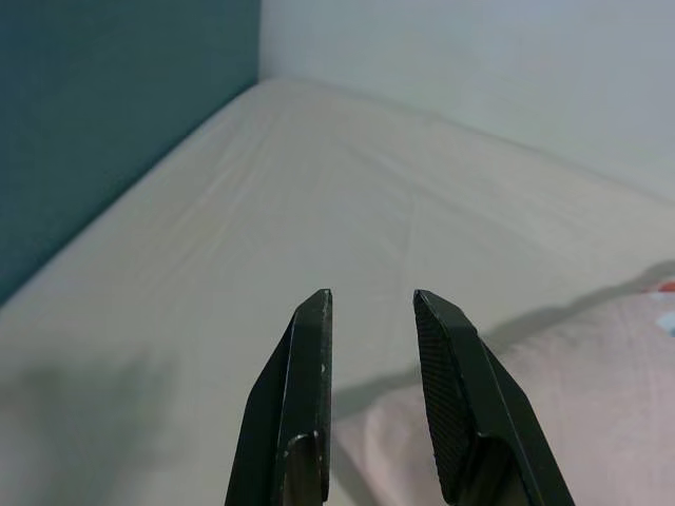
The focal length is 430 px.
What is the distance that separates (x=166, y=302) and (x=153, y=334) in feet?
0.144

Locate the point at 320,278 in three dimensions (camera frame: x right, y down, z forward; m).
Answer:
(-0.023, 0.041, 0.542)

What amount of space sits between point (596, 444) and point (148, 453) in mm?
354

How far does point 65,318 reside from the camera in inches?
17.82

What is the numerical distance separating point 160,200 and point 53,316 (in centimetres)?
21.1

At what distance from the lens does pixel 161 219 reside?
0.576m

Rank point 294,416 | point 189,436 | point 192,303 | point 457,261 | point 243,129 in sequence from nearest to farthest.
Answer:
point 294,416 → point 189,436 → point 192,303 → point 457,261 → point 243,129

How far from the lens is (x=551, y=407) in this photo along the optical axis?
0.302m

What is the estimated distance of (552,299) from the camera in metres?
0.563

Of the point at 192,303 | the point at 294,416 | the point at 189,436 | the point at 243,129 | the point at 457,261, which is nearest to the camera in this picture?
the point at 294,416

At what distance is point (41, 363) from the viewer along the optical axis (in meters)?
0.417

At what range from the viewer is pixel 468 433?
7.0cm

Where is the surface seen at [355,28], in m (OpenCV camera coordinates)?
(0.034, -0.414, 0.814)

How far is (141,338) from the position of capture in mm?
451

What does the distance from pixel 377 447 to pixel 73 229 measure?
433 millimetres

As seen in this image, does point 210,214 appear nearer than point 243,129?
Yes

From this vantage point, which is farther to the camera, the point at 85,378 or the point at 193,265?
the point at 193,265

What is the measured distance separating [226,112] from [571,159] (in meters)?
0.679

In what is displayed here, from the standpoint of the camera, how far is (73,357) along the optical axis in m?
0.426

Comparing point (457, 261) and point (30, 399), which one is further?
point (457, 261)

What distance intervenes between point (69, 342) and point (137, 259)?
0.123 meters

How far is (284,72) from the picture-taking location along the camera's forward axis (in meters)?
0.913

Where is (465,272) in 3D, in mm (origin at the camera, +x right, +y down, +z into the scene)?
(173, 36, 582)
